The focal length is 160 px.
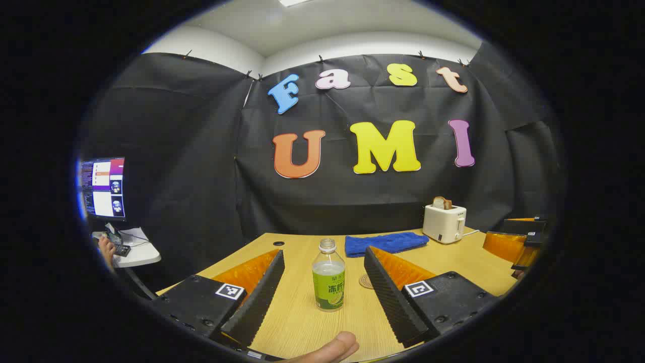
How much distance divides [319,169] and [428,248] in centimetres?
63.7

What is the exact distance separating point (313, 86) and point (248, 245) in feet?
3.521

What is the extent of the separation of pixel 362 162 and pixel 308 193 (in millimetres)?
313

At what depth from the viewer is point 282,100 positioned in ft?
2.921

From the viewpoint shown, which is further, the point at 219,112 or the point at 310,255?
the point at 219,112

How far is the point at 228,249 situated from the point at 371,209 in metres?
0.796

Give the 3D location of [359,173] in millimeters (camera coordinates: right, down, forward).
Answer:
(172, -65, 751)

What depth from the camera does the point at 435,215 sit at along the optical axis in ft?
1.796

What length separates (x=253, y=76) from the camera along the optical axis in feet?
3.140

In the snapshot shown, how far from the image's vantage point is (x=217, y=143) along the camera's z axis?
743 millimetres

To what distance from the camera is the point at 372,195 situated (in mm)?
730

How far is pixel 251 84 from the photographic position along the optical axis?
3.159 ft

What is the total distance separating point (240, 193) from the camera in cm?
83.7

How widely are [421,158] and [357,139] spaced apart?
0.342m

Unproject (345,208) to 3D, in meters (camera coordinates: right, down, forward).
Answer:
(0.109, 0.125, 0.750)

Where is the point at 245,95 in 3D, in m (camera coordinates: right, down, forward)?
(-0.576, -0.764, 0.927)

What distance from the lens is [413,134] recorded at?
0.692 m

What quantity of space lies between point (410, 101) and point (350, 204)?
734mm

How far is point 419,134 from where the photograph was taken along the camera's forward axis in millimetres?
684

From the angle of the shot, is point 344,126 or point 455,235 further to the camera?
point 344,126

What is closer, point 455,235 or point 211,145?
point 455,235
